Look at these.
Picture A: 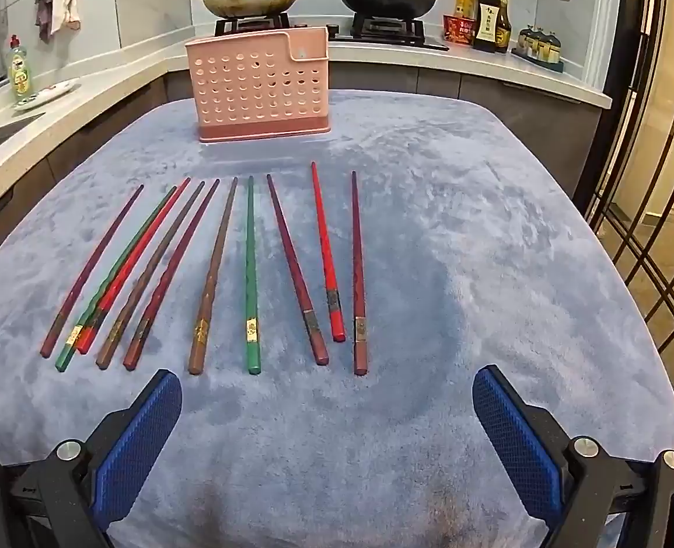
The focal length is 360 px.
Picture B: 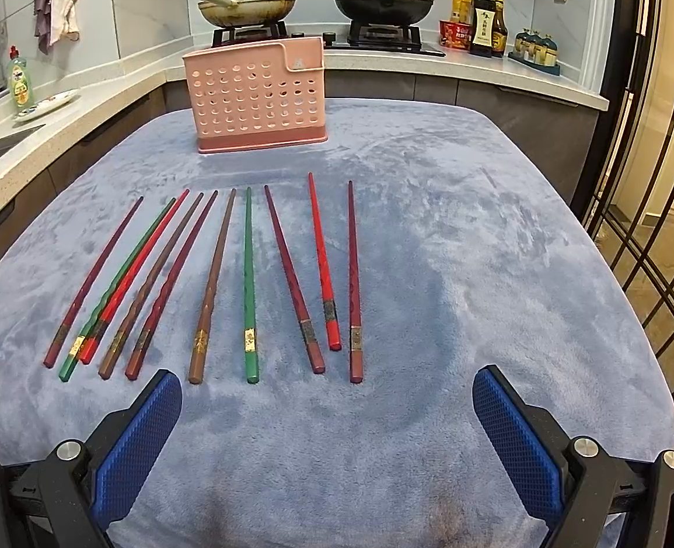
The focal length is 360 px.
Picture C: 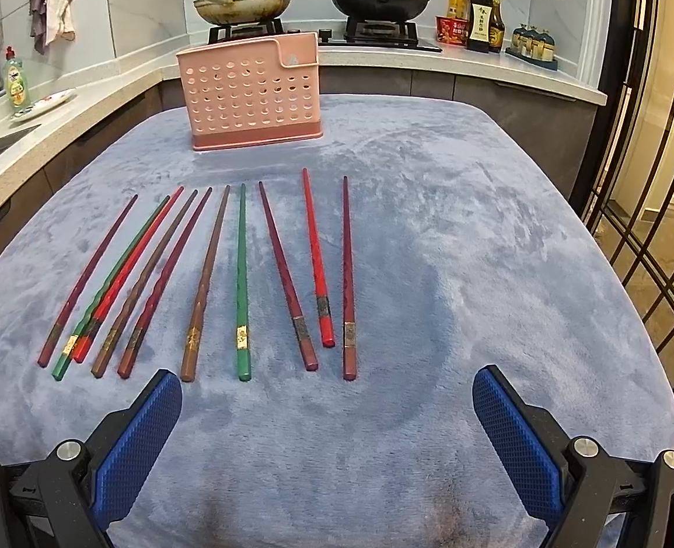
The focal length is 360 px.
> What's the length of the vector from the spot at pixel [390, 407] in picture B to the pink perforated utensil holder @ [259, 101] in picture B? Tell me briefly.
About 0.402 meters.
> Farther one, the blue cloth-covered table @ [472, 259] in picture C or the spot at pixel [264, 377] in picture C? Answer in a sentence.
The blue cloth-covered table @ [472, 259] in picture C, it's more distant.
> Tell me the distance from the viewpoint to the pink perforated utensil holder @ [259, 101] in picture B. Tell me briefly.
Roughly 0.428 meters.
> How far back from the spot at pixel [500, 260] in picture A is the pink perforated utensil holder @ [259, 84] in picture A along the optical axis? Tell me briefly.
About 0.137 meters.
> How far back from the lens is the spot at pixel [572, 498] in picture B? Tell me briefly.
0.051 meters or so.
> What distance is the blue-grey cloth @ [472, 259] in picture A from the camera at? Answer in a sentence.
The blue-grey cloth @ [472, 259] in picture A sits about 0.278 meters away.
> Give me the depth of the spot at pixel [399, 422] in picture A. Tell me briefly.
Close to 0.183 meters.
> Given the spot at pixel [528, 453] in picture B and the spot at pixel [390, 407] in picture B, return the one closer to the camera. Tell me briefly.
The spot at pixel [528, 453] in picture B.
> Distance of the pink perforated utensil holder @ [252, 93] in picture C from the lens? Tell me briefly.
Maybe 0.419 meters.
